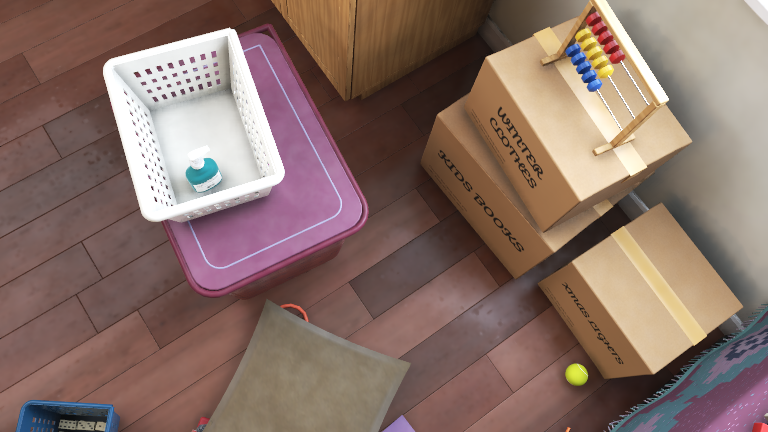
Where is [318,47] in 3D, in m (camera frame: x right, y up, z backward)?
(-0.211, 0.542, -1.942)

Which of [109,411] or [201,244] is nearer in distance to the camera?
[201,244]

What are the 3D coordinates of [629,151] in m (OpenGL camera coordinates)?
(0.576, 0.151, -1.418)

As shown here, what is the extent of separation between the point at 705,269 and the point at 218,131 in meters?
1.380

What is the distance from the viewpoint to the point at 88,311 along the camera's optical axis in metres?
1.806

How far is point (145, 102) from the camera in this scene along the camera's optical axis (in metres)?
1.527

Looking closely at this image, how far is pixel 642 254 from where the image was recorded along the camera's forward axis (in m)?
1.685

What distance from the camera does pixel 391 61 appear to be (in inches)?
76.75

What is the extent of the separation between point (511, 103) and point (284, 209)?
613mm

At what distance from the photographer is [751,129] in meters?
1.450

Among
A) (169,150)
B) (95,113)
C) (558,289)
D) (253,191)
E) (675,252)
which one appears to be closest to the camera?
(253,191)

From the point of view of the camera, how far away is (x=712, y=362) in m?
1.565

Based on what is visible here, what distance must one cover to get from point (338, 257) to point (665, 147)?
99.1 cm

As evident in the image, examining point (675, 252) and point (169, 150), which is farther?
point (675, 252)

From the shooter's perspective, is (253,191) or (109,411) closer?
(253,191)

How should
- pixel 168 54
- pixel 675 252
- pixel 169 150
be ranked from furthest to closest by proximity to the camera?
pixel 675 252 → pixel 169 150 → pixel 168 54

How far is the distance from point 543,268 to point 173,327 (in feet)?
3.842

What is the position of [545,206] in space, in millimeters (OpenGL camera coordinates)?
(409, 24, -1529)

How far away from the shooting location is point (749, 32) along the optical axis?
4.327ft

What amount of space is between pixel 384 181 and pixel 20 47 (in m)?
1.317

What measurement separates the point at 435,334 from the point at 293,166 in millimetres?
708

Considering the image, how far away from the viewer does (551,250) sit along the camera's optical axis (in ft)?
5.272

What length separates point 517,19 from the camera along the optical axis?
1999 mm
